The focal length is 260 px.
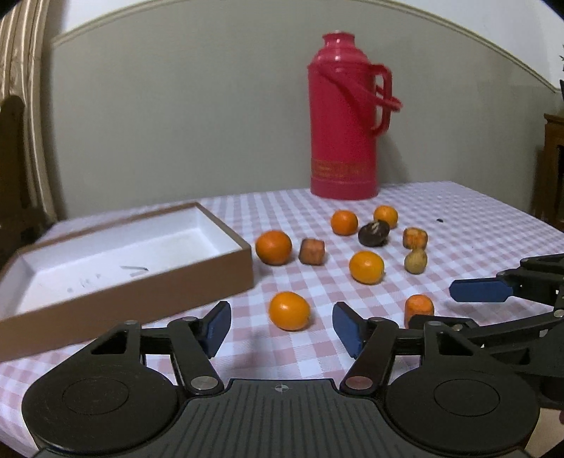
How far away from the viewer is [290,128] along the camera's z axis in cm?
58.8

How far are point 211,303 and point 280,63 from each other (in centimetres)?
55.9

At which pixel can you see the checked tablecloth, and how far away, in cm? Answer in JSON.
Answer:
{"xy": [469, 226], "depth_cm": 37.1}

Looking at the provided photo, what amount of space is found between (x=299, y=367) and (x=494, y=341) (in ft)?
0.413

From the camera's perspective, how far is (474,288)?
16.0 centimetres

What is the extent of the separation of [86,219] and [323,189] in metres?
0.575

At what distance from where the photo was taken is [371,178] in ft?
1.689

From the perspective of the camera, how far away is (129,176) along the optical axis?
1.880 feet

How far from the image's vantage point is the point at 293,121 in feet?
1.913

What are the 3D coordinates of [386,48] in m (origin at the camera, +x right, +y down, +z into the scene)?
(0.284, -0.515, 0.522)

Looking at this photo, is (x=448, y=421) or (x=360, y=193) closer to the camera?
(x=448, y=421)

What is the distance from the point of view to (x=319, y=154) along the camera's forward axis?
0.516 metres

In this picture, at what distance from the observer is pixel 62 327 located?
0.167 meters

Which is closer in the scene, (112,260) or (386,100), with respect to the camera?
(112,260)

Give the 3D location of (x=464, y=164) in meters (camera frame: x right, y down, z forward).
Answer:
(0.604, -0.255, 0.684)

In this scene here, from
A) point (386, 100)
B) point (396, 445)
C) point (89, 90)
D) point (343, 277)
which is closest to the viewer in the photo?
point (396, 445)

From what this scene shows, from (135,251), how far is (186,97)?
394 millimetres

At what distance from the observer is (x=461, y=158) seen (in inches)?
26.59
